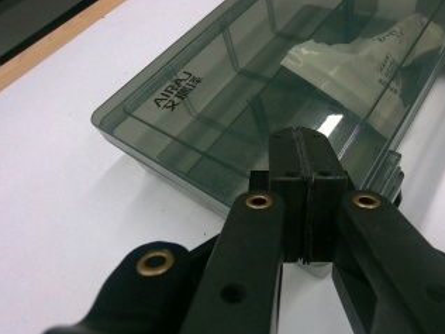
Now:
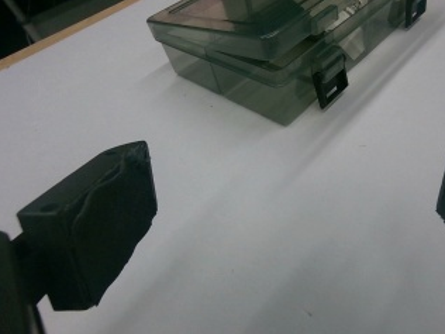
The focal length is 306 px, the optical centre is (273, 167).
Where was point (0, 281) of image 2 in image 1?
on the gripper
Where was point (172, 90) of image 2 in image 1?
[144, 202]
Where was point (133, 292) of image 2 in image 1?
out of view
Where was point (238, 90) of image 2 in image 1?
hidden
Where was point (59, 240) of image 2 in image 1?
on the gripper
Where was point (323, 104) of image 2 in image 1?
hidden
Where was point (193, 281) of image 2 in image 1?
out of view
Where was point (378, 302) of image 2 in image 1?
out of view
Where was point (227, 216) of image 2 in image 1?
out of view
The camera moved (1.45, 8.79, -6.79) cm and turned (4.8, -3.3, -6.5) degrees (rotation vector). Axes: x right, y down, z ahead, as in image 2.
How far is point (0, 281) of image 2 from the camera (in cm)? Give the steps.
Match in image 1: it moves with the camera, so can't triangulate
Depth by eye ≈ 5.1 cm
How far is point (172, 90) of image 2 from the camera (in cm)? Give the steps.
Match in image 1: (144, 202)
Lens distortion: small
Corrected for the turn = (144, 202) rotated by (-4.8, 3.3, 6.5) degrees = (158, 213)
Shift in y = 213 − 90 = 123 px
Pixels from centre = 213 − 167 = 46 px
Depth = (focal length × move down − pixels from centre × move ahead) ÷ shift = (306 × 8.79 − 46 × (-6.79)) ÷ 123 = (2689.74 − (-312.34)) ÷ 123 = 3002.08 ÷ 123 = 24.4 cm
